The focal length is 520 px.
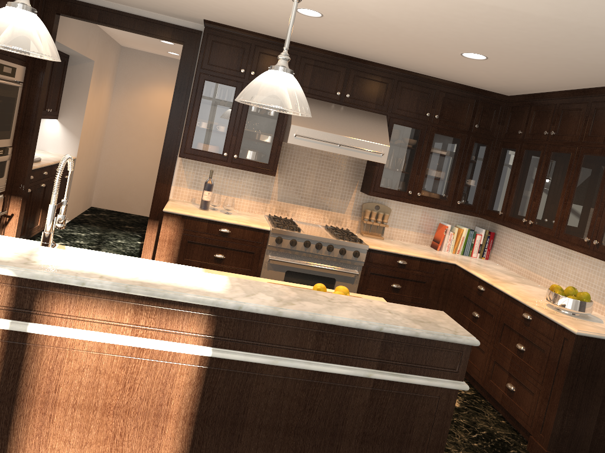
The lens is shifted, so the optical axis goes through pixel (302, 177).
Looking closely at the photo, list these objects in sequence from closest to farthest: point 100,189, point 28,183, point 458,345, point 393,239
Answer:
point 458,345 < point 28,183 < point 393,239 < point 100,189

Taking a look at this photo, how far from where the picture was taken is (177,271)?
2086 mm

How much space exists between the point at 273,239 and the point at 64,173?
10.8 ft

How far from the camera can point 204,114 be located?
15.6ft

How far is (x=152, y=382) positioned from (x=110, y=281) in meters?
0.40

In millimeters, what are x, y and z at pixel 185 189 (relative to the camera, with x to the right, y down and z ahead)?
(-1134, 114, 5068)

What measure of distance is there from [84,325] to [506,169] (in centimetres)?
424

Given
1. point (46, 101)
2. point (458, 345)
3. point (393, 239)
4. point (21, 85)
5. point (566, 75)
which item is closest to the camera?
point (458, 345)

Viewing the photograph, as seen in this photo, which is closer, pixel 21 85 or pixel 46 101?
pixel 21 85

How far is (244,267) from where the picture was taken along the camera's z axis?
4.64 m

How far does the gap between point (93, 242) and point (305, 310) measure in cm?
502

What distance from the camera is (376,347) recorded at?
6.56 feet

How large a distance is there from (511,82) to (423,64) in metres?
0.77

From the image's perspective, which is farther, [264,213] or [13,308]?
[264,213]

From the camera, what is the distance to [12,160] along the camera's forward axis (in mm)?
4646

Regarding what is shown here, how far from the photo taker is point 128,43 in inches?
303

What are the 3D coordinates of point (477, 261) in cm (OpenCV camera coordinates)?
(174, 84, 521)

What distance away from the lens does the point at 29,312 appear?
1769mm

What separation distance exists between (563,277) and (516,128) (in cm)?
145

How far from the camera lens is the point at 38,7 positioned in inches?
179

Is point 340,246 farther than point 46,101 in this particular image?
No

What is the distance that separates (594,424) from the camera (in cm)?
340

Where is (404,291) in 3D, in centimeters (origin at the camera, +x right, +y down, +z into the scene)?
(96, 108, 491)
